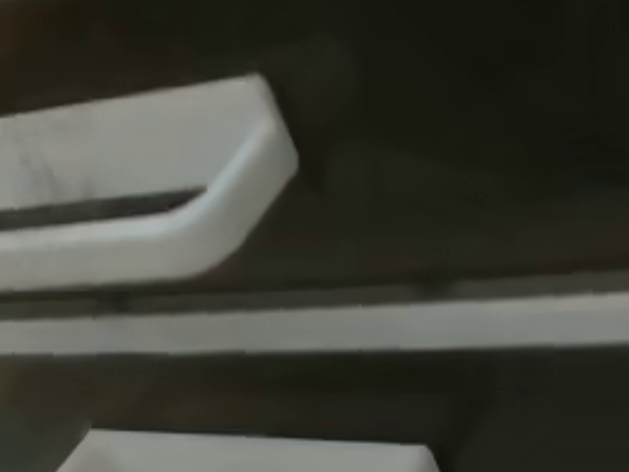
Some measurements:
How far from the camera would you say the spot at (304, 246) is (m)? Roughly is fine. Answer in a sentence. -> From the lens, the spot at (304, 246) is about 0.28 m away.
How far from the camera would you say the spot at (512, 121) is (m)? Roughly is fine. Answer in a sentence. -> From the lens, the spot at (512, 121) is about 0.24 m away.
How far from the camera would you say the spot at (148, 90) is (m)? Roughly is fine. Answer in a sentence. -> From the lens, the spot at (148, 90) is about 0.27 m away.
